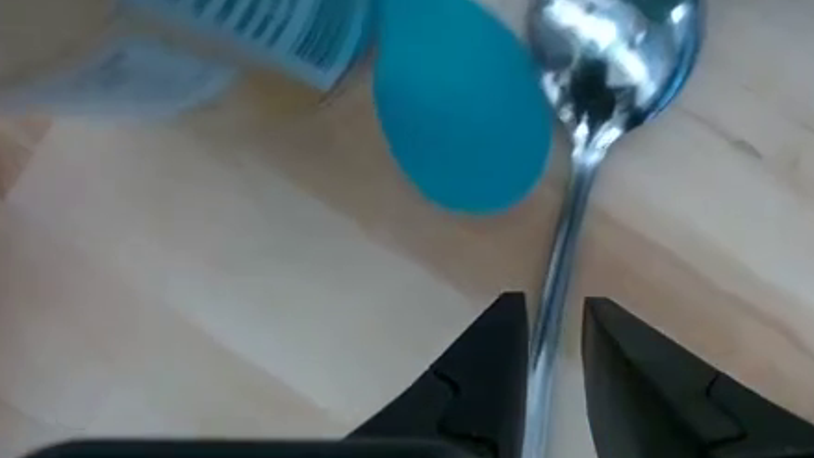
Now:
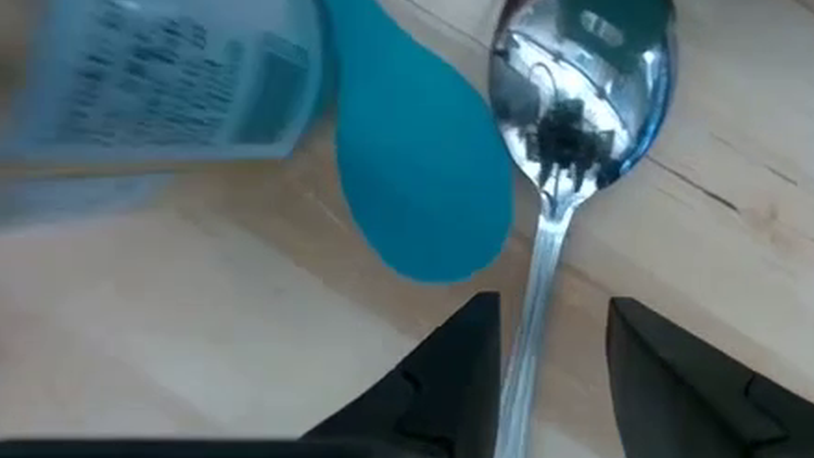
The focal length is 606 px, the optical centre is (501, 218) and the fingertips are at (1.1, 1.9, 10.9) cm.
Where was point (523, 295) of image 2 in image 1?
[553, 241]
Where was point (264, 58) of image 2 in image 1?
out of view
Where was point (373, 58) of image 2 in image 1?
[416, 2]
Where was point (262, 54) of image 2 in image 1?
out of view
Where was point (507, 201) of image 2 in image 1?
[539, 144]
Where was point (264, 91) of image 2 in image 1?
[319, 12]
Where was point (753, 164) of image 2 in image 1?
[777, 113]
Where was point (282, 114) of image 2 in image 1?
[330, 45]
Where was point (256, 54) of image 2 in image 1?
out of view
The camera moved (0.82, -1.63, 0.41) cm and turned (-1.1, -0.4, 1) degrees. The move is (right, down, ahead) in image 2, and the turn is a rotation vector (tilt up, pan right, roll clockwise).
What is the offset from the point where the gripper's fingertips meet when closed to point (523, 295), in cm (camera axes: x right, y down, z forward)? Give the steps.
Match in image 1: (553, 241)
Lens distortion: small
With the camera's turn undone = (553, 241) rotated by (1.1, 0.4, -1) degrees = (558, 228)
Parallax in y = 228 - 295 = -67 px
Pixels from centre = 228 - 218 = 10 px
Depth = (focal length · move down - pixels from centre · move ahead) / parallax = (606 · (-1.63) - 10 · 0.41) / (-67) = (-987.78 - 4.1) / (-67) = -991.88 / (-67) = 14.8 cm
Right of the camera = (x - centre x) · depth / focal length = (523 - 501) · 14.8 / 606 = 0.5 cm
Down from the camera = (y - centre y) · depth / focal length = (295 - 218) · 14.8 / 606 = 1.9 cm
Offset = (right, down, depth) - fingertips = (0.5, 1.9, 14.8) - (1.1, 1.9, 10.9) = (-0.6, 0.0, 3.9) cm
Between the fingers? no
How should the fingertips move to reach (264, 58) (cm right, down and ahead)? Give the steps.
Match in image 1: out of view, so can't triangulate
Estimated depth ≈ 9.5 cm
Right of the camera = (x - centre x) · depth / focal length = (264 - 501) · 9.5 / 606 = -3.7 cm
Down from the camera = (y - centre y) · depth / focal length = (58 - 218) · 9.5 / 606 = -2.5 cm
Offset = (right, down, depth) - fingertips = (-3.7, -2.5, 9.5) - (1.1, 1.9, 10.9) = (-4.8, -4.4, -1.4) cm
Between the fingers? no
